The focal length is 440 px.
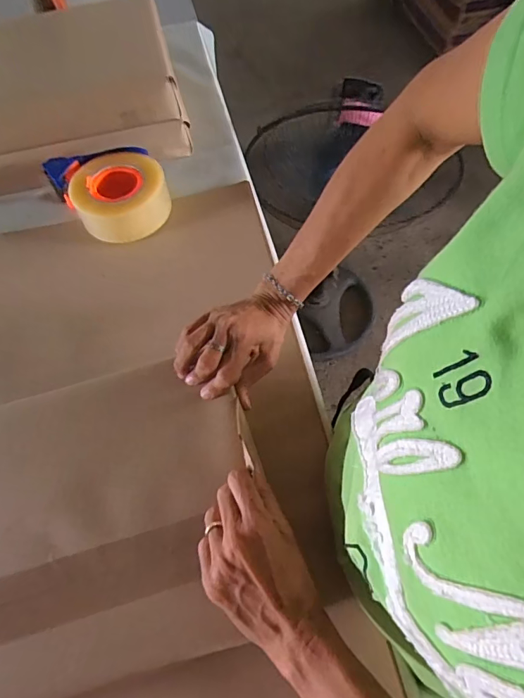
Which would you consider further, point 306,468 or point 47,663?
point 306,468

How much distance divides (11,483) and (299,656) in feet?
0.92

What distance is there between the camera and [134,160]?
2.079 ft

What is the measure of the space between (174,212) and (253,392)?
0.34 m

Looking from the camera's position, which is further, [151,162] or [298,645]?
[151,162]

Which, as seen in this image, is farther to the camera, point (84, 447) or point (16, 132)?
point (16, 132)

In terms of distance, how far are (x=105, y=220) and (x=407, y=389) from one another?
50.8 centimetres

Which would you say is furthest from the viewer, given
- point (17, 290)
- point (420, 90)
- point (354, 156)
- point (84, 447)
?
point (17, 290)

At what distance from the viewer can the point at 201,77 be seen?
0.84 metres

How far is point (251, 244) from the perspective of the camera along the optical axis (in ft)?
2.02

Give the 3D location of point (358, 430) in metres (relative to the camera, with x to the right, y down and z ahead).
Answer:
(0.073, 0.062, 0.332)

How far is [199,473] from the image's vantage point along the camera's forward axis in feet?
1.28

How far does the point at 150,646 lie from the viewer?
12.96 inches

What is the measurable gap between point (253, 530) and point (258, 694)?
0.16 metres

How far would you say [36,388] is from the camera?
20.03 inches

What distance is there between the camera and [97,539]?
14.41 inches

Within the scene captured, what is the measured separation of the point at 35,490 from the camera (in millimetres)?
390

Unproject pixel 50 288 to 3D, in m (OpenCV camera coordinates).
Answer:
(-0.280, -0.081, 0.579)

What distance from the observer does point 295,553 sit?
0.33 metres

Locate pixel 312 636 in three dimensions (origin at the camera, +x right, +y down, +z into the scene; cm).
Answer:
(3.4, 19.6, 29.8)

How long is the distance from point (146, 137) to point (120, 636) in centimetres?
64.7

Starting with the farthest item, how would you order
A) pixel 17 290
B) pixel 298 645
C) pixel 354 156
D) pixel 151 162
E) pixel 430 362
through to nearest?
pixel 151 162 > pixel 17 290 > pixel 354 156 > pixel 298 645 > pixel 430 362

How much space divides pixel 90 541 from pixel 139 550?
0.04 m
